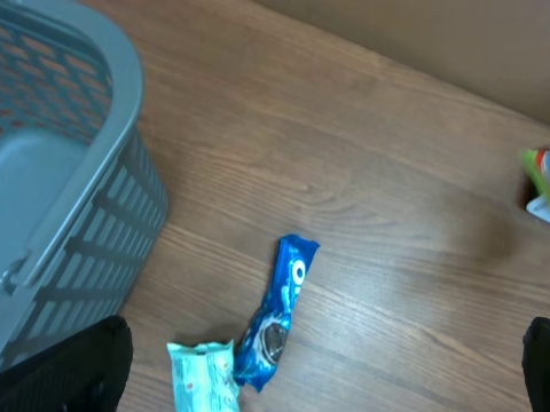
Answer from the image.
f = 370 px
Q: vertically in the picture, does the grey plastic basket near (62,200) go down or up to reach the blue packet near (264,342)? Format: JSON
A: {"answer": "down"}
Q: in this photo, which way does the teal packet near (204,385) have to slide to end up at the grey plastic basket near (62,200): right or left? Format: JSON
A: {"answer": "left"}
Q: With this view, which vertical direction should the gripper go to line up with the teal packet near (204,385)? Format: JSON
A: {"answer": "down"}
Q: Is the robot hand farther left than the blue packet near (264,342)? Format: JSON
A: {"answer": false}
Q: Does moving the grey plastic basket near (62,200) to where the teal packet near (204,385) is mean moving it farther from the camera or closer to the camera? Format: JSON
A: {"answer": "farther"}
